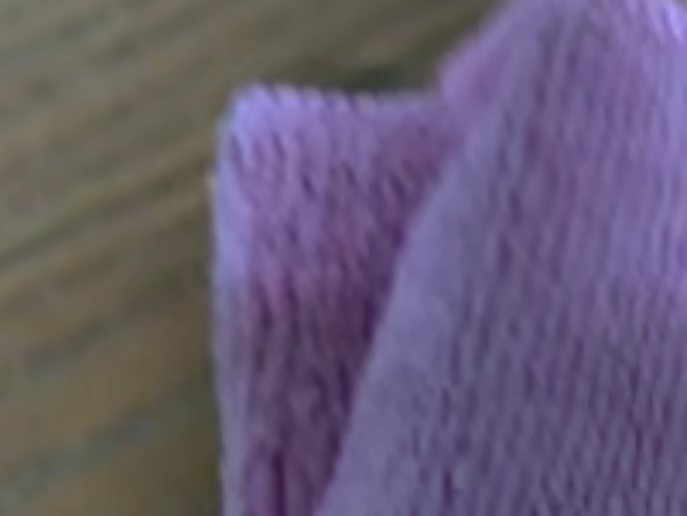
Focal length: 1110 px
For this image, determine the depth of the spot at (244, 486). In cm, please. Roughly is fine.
Close to 12 centimeters.
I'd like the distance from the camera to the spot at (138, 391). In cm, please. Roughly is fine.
Somewhere near 14 centimeters.
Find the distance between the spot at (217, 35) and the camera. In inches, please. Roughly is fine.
Roughly 6 inches.
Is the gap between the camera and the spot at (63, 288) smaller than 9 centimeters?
no
